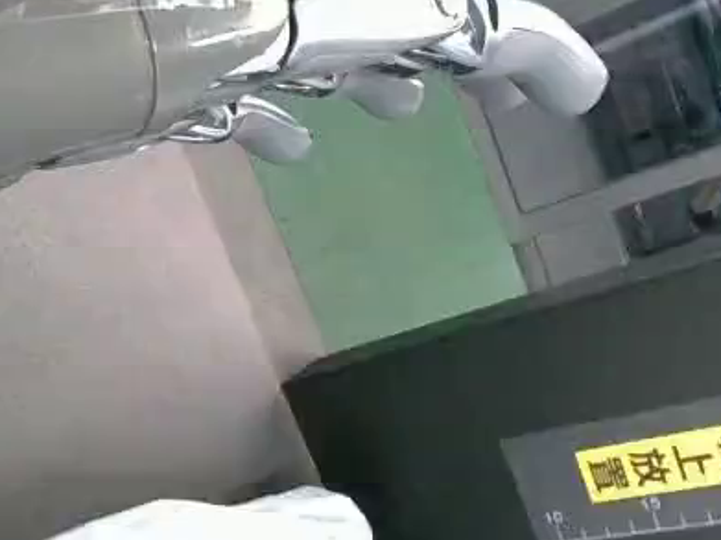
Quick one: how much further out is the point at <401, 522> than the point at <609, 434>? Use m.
0.050 m
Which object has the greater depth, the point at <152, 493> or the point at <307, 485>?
the point at <307, 485>
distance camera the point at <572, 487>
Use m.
0.274 m
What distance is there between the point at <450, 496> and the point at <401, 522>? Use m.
0.027 m
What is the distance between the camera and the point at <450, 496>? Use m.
0.299 m
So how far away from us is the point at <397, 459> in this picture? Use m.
0.307 m
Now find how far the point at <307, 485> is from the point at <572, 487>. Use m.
0.108 m
